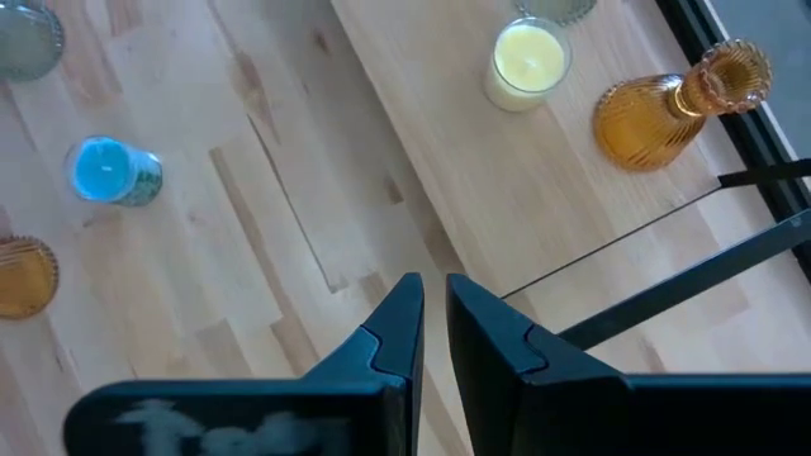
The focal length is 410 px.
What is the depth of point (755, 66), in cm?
21.1
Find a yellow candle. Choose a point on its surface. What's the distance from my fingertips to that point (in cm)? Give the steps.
Where the fingertips would meet: pixel (443, 294), depth ≈ 10.9 cm
Yellow candle: pixel (527, 69), depth ≈ 26.7 cm
Forward = object depth - fingertip depth = 26.7 - 10.9 = 15.8 cm
Right of the fingertips ≈ 7.1 cm
Down from the fingertips ≈ -12.0 cm
Straight-line distance = sqrt(forward^2 + right^2 + down^2) = sqrt(15.8^2 + 7.1^2 + (-12.0)^2) = 21.1 cm
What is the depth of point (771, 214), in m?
0.342
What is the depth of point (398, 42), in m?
0.306
